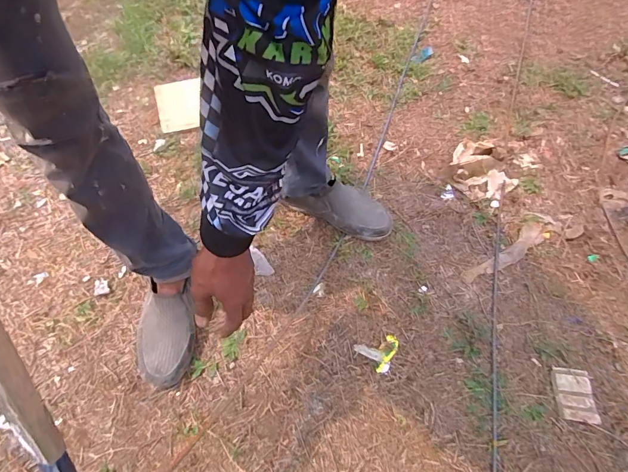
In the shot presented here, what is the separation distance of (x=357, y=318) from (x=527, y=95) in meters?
0.813

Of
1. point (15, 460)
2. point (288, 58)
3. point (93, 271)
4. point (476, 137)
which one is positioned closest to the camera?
point (288, 58)

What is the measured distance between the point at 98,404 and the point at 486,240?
0.799m

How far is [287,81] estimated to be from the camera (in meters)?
0.276

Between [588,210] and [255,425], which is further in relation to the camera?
[588,210]

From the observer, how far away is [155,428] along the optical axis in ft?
2.032

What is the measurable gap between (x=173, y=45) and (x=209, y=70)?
1034 millimetres

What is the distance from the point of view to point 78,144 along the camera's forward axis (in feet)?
1.400

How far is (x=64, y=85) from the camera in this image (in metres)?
0.374

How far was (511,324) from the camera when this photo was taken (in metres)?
0.701

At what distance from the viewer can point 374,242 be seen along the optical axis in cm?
81.5

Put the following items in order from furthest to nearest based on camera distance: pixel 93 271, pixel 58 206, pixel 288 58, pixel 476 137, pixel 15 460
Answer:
1. pixel 476 137
2. pixel 58 206
3. pixel 93 271
4. pixel 15 460
5. pixel 288 58

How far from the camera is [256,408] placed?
642mm

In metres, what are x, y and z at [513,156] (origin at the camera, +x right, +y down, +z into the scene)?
(0.479, -0.191, 0.918)

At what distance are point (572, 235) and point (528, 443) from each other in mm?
433

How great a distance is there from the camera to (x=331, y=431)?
62.2 cm

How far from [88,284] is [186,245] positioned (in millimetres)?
236

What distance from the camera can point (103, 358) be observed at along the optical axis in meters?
0.679

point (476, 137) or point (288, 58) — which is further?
point (476, 137)

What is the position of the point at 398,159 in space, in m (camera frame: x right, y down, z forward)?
(0.211, -0.192, 0.952)

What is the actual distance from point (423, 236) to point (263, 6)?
0.652 metres

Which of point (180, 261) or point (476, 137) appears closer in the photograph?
point (180, 261)

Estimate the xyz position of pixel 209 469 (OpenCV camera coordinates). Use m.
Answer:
(-0.164, 0.365, 0.591)
